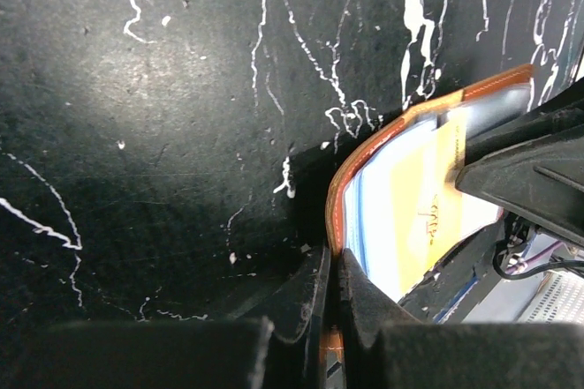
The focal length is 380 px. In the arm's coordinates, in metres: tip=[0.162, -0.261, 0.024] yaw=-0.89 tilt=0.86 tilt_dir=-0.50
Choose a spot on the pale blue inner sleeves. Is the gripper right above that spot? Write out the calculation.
Pale blue inner sleeves: pixel (370, 205)
Where the gripper would land: (313, 241)
Error right in the image ≈ 0.014 m
Error up in the image ≈ 0.018 m
Image right, in the arm's axes = (cos(yaw), sin(yaw)) = (cos(-0.89), sin(-0.89)) = (0.629, -0.777)
Image up, in the arm's axes = (-sin(yaw), cos(yaw)) = (0.777, 0.629)
Move = error right × image right + error up × image up = 0.014 × (0.629, -0.777) + 0.018 × (0.777, 0.629) = (0.023, 0.000) m
New position = tip + move = (0.162, -0.261) + (0.023, 0.000) = (0.185, -0.261) m
Distance to move = √(0.023² + 0.000²) = 0.023 m
Lined up (within 0.02 m)? 0.023 ≥ 0.02, so no
